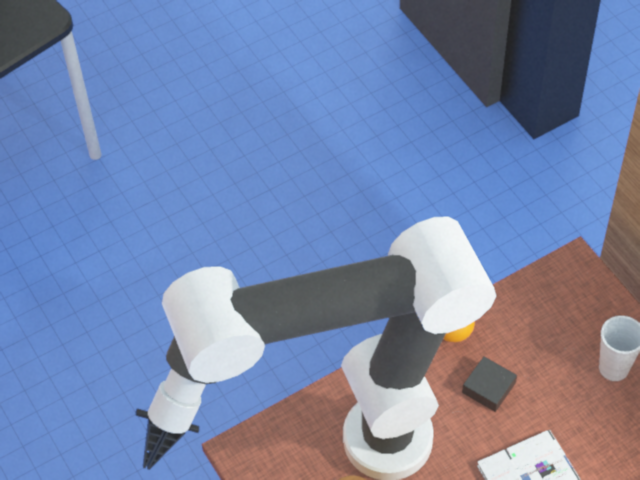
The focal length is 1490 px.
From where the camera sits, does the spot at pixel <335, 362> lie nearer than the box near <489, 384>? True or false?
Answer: false
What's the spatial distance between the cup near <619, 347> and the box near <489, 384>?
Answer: 0.22 m
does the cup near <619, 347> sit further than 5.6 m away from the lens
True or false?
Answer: false
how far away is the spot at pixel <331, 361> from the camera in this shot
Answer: 3.18 m
